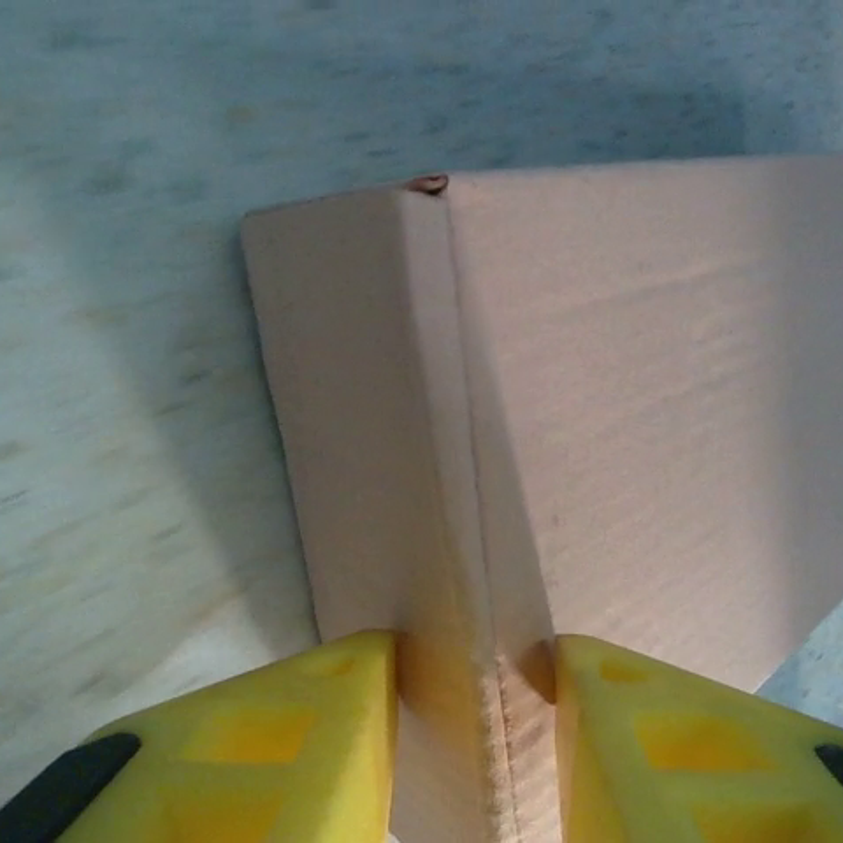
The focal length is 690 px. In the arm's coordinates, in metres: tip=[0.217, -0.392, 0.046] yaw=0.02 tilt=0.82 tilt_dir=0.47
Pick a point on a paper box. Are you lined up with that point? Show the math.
Paper box: pixel (677, 403)
Going straight down, the gripper lands at: (474, 671)
Offset right in the image ≈ 0.035 m
Offset up in the image ≈ 0.034 m
Image right, in the arm's axes = (cos(yaw), sin(yaw)) = (cos(0.02), sin(0.02)) = (1.000, 0.020)
Image up, in the arm's axes = (-sin(yaw), cos(yaw)) = (-0.020, 1.000)
Move = offset right × image right + offset up × image up = 0.035 × (1.000, 0.020) + 0.034 × (-0.020, 1.000) = (0.034, 0.035) m
Goal = tip + move = (0.217, -0.392) + (0.034, 0.035) = (0.251, -0.357) m
Distance to move = √(0.034² + 0.035²) = 0.049 m
Lined up (within 0.02 m)? 0.049 ≥ 0.02, so no
